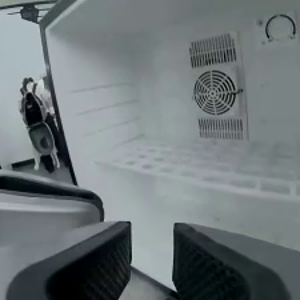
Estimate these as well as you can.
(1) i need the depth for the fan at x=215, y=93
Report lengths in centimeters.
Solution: About 34.0 centimeters
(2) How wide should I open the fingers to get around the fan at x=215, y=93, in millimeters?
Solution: About 79 millimeters
